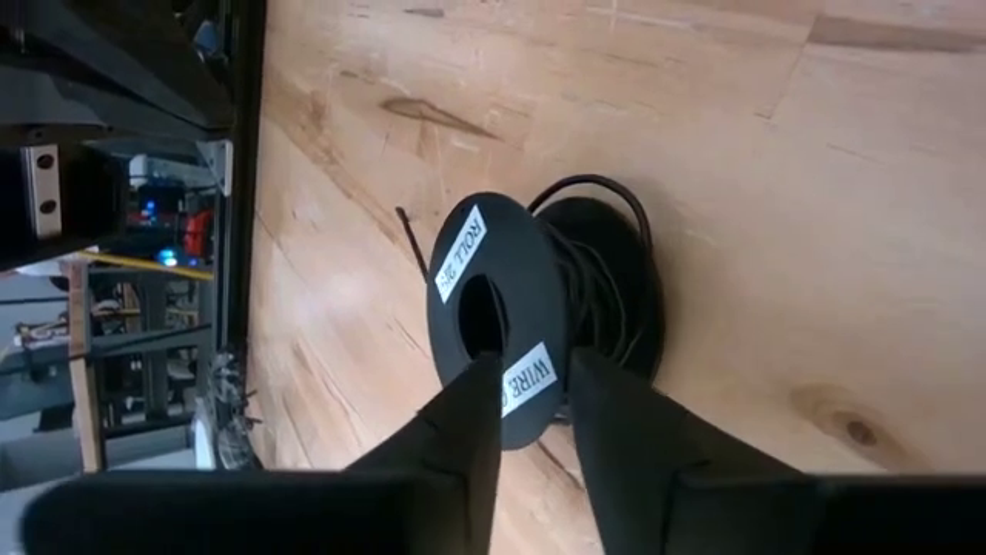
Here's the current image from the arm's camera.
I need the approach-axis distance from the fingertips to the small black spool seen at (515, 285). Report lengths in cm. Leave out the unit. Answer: 1.3
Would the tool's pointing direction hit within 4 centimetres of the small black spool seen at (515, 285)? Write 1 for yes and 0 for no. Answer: 1
